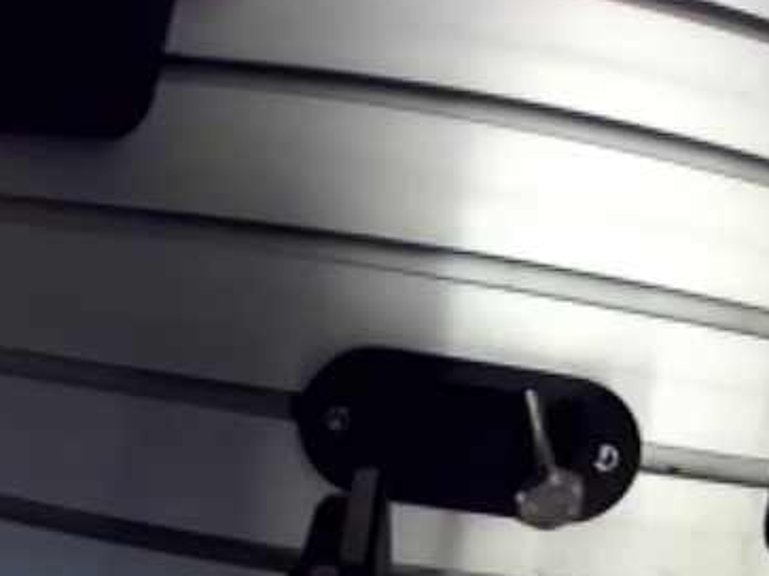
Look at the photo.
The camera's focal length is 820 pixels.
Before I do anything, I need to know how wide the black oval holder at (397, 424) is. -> 0.044 m
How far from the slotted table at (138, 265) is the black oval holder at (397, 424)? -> 0.095 m
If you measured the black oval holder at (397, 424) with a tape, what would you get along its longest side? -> 0.108 m
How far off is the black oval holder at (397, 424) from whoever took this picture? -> 0.236 m
